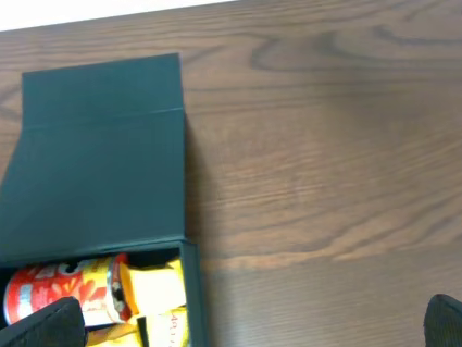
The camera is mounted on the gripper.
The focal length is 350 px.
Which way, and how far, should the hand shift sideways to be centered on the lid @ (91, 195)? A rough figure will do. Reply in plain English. Lining my fingers up with the lid takes a sideways move of 16 cm left.
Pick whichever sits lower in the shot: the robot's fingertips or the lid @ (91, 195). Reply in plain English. The robot's fingertips are lower in the shot.
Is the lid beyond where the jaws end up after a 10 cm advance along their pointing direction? Yes
